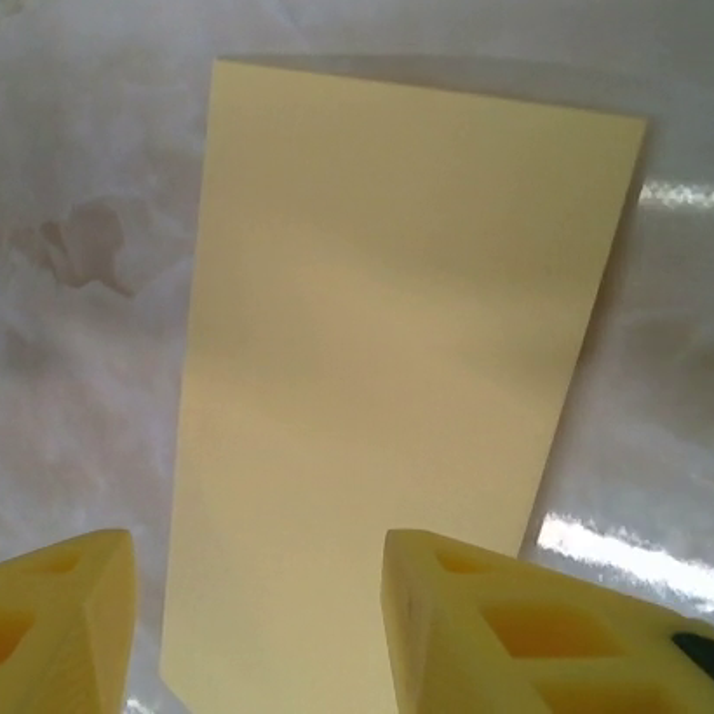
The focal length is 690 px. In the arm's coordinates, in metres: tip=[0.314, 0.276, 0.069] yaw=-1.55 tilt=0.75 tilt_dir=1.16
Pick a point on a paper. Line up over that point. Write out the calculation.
Paper: at (404, 242)
Where the gripper would land: (451, 440)
Gap right in the image ≈ -0.011 m
Gap up in the image ≈ 0.040 m
Image right, in the arm's axes = (cos(yaw), sin(yaw)) = (cos(-1.55), sin(-1.55)) = (0.021, -1.000)
Image up, in the arm's axes = (-sin(yaw), cos(yaw)) = (1.000, 0.021)
Move = gap right × image right + gap up × image up = -0.011 × (0.021, -1.000) + 0.040 × (1.000, 0.021) = (0.040, 0.012) m
Target = tip + move = (0.314, 0.276) + (0.040, 0.012) = (0.354, 0.288) m
Length of the move = √(0.040² + 0.012²) = 0.042 m
Lined up to begin with (within 0.02 m)? 0.042 ≥ 0.02, so no
